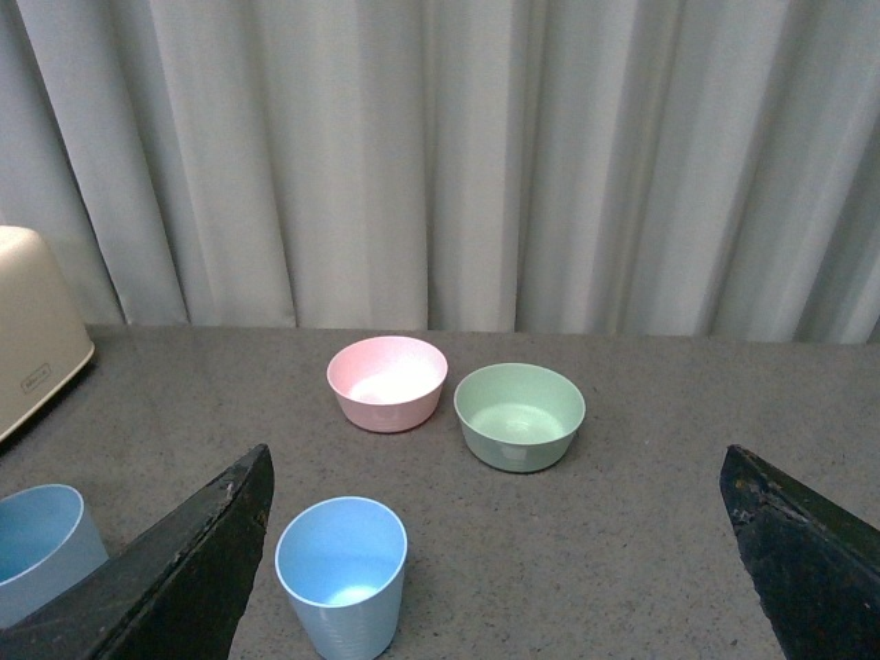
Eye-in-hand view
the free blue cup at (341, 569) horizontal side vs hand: left
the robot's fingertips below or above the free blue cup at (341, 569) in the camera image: above
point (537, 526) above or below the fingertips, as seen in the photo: below
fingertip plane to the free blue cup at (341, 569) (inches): 6.7
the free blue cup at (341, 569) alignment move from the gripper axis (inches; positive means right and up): -3.0, -10.2
